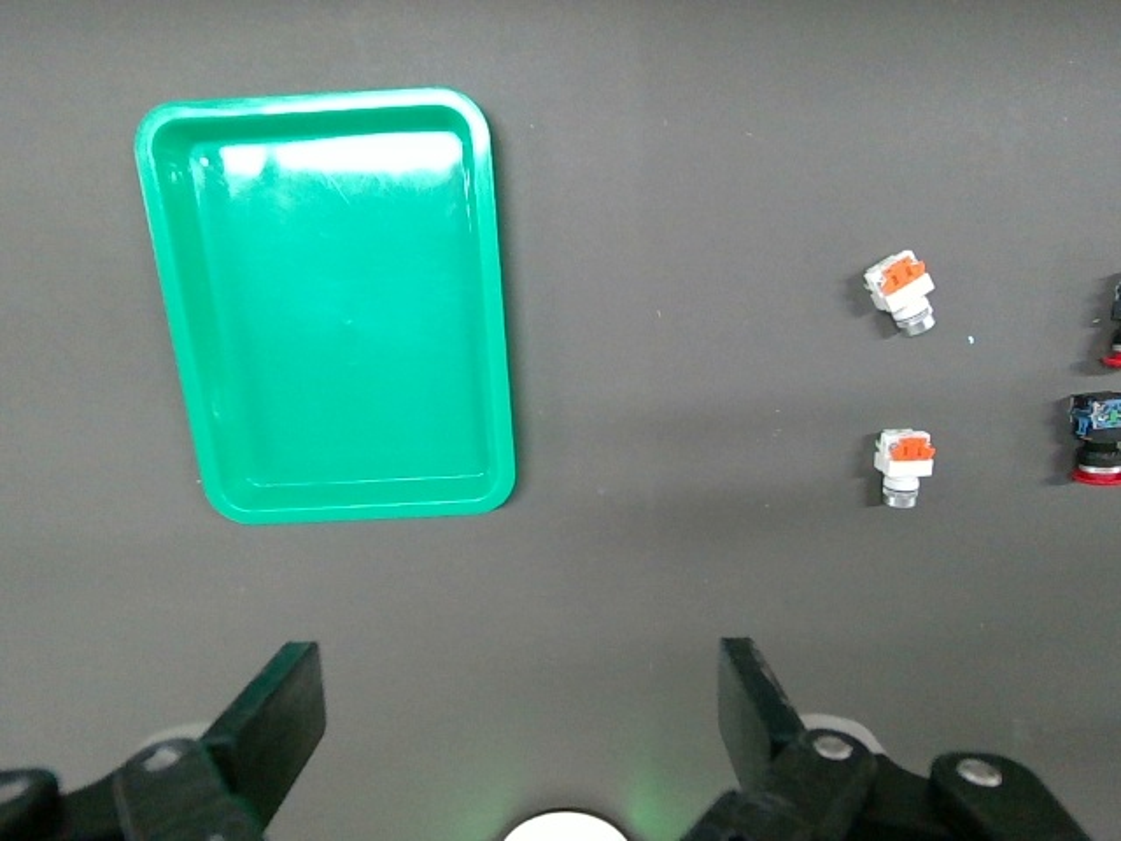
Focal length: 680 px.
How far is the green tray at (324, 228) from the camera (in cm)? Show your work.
Physical span ~ 33.3 cm
Edges: (309, 95), (341, 519)
Span in pixels = sqrt((341 - 309)**2 + (519 - 95)**2) = 425 px
Depth = focal length * physical span / span in pixels = 680 * 33.3 / 425 = 53.3 cm
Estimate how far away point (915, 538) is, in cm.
61.2
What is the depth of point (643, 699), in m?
0.657
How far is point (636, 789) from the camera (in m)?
0.686
